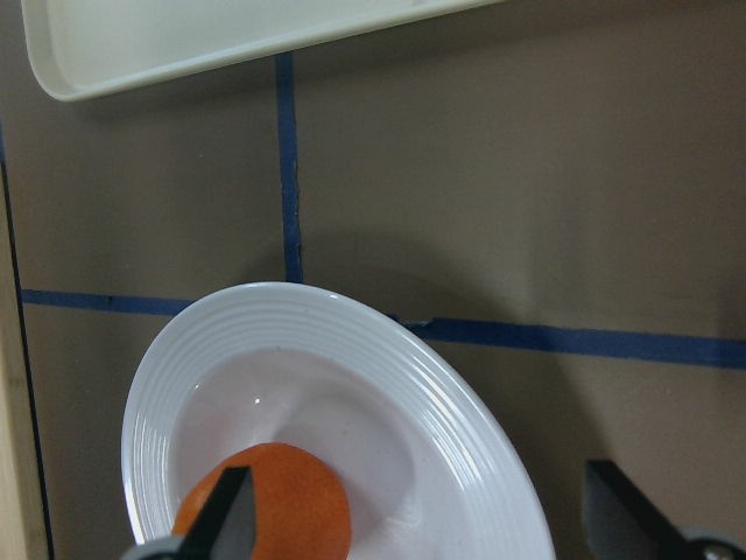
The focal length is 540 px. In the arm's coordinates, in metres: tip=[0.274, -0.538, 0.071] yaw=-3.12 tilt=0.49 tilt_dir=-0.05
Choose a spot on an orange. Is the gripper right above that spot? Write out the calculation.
Orange: pixel (301, 506)
Where the gripper would land: (460, 432)
Gap right in the picture ~ -0.068 m
Gap up in the picture ~ -0.040 m
Picture right, in the arm's axes = (cos(yaw), sin(yaw)) = (cos(-3.12), sin(-3.12)) = (-1.000, -0.022)
Picture up, in the arm's axes = (-sin(yaw), cos(yaw)) = (0.022, -1.000)
Move = gap right * picture right + gap up * picture up = -0.068 * (-1.000, -0.022) + (-0.040) * (0.022, -1.000) = (0.067, 0.041) m
Goal = tip + move = (0.274, -0.538) + (0.067, 0.041) = (0.341, -0.497) m
Length of the move = sqrt(0.067**2 + 0.041**2) = 0.079 m
Lined up (within 0.02 m)? 0.079 >= 0.02, so no
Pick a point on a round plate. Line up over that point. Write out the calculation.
Round plate: pixel (294, 364)
Where the gripper would land: (460, 432)
Gap right in the picture ~ -0.079 m
Gap up in the picture ~ 0.016 m
Picture right, in the arm's axes = (cos(yaw), sin(yaw)) = (cos(-3.12), sin(-3.12)) = (-1.000, -0.022)
Picture up, in the arm's axes = (-sin(yaw), cos(yaw)) = (0.022, -1.000)
Move = gap right * picture right + gap up * picture up = -0.079 * (-1.000, -0.022) + 0.016 * (0.022, -1.000) = (0.079, -0.014) m
Goal = tip + move = (0.274, -0.538) + (0.079, -0.014) = (0.353, -0.552) m
Length of the move = sqrt(0.079**2 + (-0.014)**2) = 0.080 m
Lined up already (within 0.02 m)? 0.080 >= 0.02, so no
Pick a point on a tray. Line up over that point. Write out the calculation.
Tray: pixel (91, 47)
Where the gripper would land: (460, 432)
Gap right in the picture ~ -0.221 m
Gap up in the picture ~ 0.181 m
Picture right, in the arm's axes = (cos(yaw), sin(yaw)) = (cos(-3.12), sin(-3.12)) = (-1.000, -0.022)
Picture up, in the arm's axes = (-sin(yaw), cos(yaw)) = (0.022, -1.000)
Move = gap right * picture right + gap up * picture up = -0.221 * (-1.000, -0.022) + 0.181 * (0.022, -1.000) = (0.225, -0.176) m
Goal = tip + move = (0.274, -0.538) + (0.225, -0.176) = (0.499, -0.714) m
Length of the move = sqrt(0.225**2 + (-0.176)**2) = 0.286 m
Lined up already (within 0.02 m)? 0.286 >= 0.02, so no
